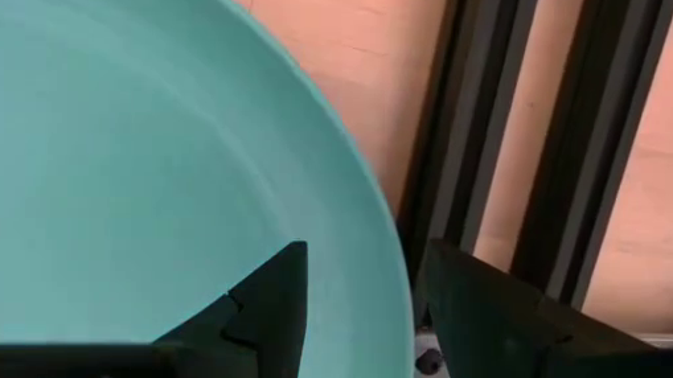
- Sideways move to line up with the plate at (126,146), please.
A) left 0.073 metres
B) right 0.073 metres
- A
- How much farther forward along the approach axis is the plate than the fingertips?
A) 0.035 metres
B) 0.060 metres
- A
